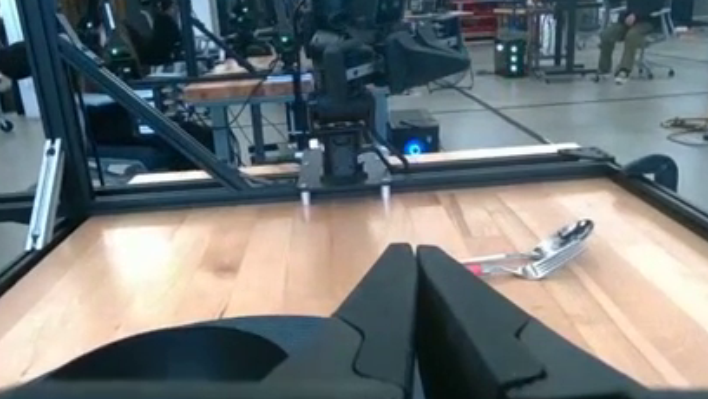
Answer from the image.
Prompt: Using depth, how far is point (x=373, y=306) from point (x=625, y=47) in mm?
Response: 4643 mm

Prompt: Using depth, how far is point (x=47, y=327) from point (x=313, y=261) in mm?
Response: 228 mm

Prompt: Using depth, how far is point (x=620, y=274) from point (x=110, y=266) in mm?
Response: 471 mm

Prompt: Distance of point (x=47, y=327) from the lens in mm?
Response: 458 mm

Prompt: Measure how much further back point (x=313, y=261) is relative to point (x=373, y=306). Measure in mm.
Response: 460 mm

